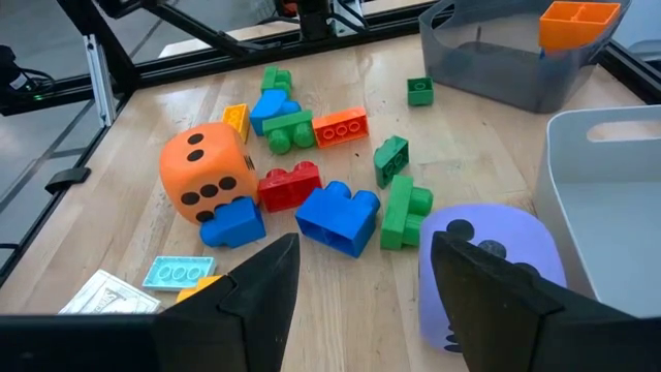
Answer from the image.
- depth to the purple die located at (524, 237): 20 cm.
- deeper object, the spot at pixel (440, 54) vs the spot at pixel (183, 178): The spot at pixel (440, 54).
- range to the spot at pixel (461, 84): 43 cm.
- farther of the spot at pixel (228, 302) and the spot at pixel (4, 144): The spot at pixel (4, 144).
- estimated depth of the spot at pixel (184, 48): 70 cm.
